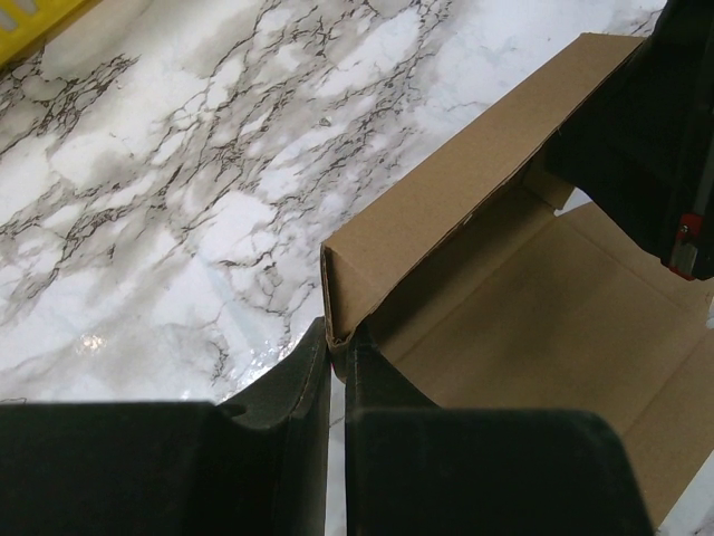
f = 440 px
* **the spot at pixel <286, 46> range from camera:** 24.7 centimeters
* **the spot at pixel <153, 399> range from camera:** 21.3 centimeters
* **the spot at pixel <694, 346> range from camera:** 19.3 centimeters
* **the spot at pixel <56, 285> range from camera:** 22.6 centimeters
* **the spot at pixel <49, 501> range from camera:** 3.0 centimeters
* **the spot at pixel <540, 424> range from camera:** 3.3 centimeters
